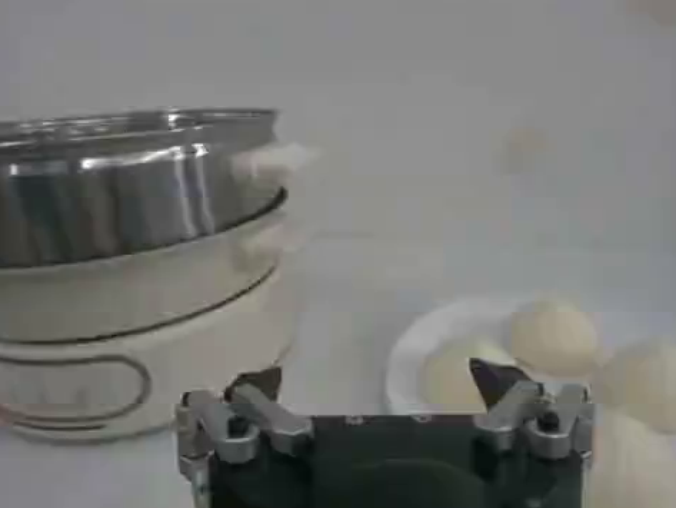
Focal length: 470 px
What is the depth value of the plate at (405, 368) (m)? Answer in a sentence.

The z-distance from the camera to the plate at (405, 368) is 0.377 m.

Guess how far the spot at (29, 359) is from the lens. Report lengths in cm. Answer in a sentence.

The range from the camera to the spot at (29, 359) is 32.3 cm.

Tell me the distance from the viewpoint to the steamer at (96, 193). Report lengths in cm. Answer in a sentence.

The camera sees the steamer at (96, 193) at a depth of 28.7 cm.

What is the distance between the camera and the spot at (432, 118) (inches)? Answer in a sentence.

The camera is separated from the spot at (432, 118) by 26.5 in.

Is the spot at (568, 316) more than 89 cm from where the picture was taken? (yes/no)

no

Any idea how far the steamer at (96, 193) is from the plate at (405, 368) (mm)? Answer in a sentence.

In the real scene, the steamer at (96, 193) and the plate at (405, 368) are separated by 256 mm, point to point.

